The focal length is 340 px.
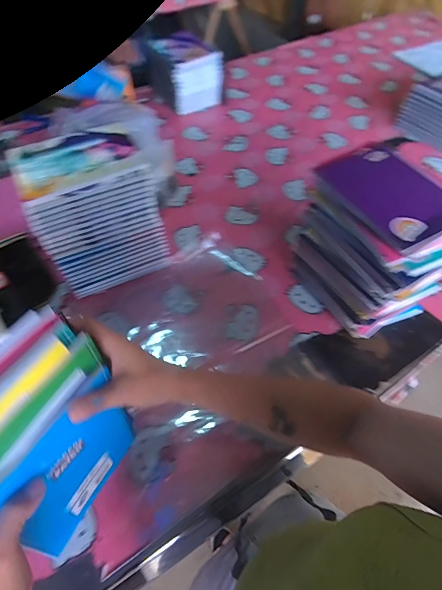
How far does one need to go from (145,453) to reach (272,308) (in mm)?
360

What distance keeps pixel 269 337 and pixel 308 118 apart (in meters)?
0.736

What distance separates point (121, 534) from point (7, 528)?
0.294 metres

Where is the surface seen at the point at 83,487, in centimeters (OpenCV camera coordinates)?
(-15.7, 21.9, 38.4)

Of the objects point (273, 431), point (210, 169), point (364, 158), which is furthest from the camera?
point (210, 169)

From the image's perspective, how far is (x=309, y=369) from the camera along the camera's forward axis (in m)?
0.612

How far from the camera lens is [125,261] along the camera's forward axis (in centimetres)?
68.3

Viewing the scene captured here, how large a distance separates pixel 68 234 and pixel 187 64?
717 mm

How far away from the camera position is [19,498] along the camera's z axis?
277mm

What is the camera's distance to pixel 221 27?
234.3 centimetres

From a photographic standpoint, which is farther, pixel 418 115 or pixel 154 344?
pixel 418 115

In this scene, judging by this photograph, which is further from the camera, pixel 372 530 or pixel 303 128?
pixel 303 128

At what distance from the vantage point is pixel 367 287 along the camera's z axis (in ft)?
1.764

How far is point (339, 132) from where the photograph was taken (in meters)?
1.001

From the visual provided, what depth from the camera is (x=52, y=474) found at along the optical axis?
0.320 meters

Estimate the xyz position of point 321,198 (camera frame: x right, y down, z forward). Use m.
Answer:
(0.166, -0.160, 0.557)

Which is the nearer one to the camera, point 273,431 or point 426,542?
point 426,542

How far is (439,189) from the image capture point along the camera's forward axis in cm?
52.1

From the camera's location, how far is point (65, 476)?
34.8 centimetres

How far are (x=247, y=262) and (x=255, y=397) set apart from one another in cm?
41.5

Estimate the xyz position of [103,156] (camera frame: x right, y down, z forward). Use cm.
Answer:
(-19.2, -22.7, 55.1)

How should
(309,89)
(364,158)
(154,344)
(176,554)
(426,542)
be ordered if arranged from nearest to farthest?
(426,542) → (176,554) → (364,158) → (154,344) → (309,89)

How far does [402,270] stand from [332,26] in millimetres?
2468
